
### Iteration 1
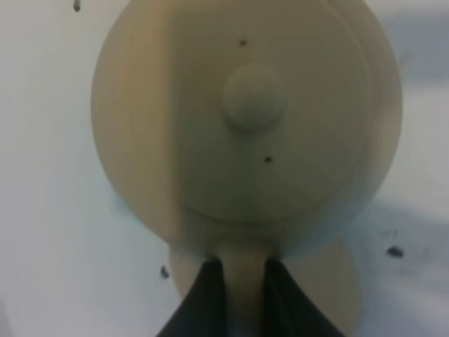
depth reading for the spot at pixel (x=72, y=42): 0.261 metres
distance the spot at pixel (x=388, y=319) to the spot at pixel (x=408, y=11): 0.141 metres
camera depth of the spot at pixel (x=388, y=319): 0.210 metres
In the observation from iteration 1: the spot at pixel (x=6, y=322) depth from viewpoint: 0.379 metres

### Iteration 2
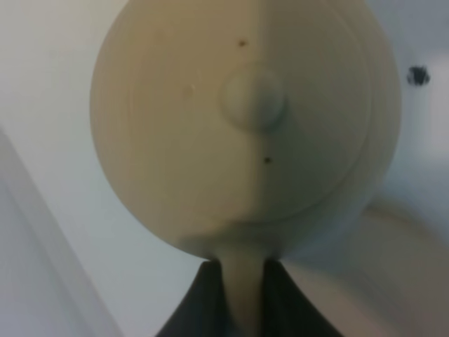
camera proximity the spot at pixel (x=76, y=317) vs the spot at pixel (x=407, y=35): the spot at pixel (x=407, y=35)
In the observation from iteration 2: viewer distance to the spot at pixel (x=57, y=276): 0.378 metres
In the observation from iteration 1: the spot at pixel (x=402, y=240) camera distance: 0.197 metres
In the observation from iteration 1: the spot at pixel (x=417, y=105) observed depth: 0.181 metres
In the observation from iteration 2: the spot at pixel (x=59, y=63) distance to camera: 0.296 metres
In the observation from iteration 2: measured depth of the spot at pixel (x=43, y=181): 0.356 metres
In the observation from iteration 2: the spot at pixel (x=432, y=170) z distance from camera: 0.176 metres
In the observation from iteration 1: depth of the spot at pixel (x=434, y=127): 0.180 metres
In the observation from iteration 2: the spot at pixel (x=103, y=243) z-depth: 0.337 metres
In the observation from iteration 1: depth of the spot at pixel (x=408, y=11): 0.174 metres
